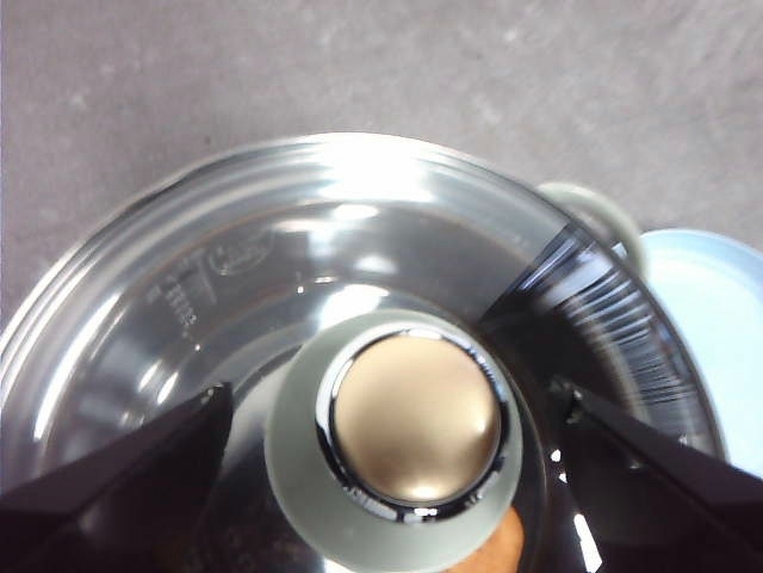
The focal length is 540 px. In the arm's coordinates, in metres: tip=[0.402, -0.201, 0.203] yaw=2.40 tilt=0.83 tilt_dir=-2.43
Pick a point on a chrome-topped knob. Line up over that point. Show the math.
Chrome-topped knob: at (411, 418)
Spot straight below the gripper: (390, 396)
Offset right in the picture ≈ 0.005 m
Offset up in the picture ≈ -0.007 m
Picture right, in the arm's axes = (cos(yaw), sin(yaw)) = (cos(2.40), sin(2.40)) = (-0.737, 0.675)
Picture up, in the arm's axes = (-sin(yaw), cos(yaw)) = (-0.675, -0.737)
Move = offset right × picture right + offset up × picture up = 0.005 × (-0.737, 0.675) + (-0.007) × (-0.675, -0.737) = (0.001, 0.009) m
Target = tip + move = (0.402, -0.201) + (0.001, 0.009) = (0.403, -0.192) m
Distance to move = √(0.001² + 0.009²) = 0.009 m
Lined up to begin with (within 0.02 m)? 0.009 < 0.02, so yes
